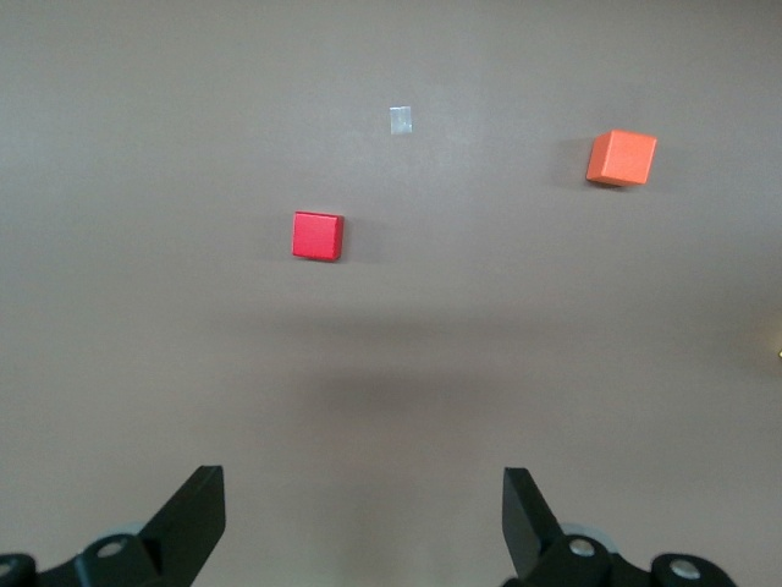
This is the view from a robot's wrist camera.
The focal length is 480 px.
orange cube visible: Yes.
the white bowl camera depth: Not found.
red block position in the image: (x=319, y=236)
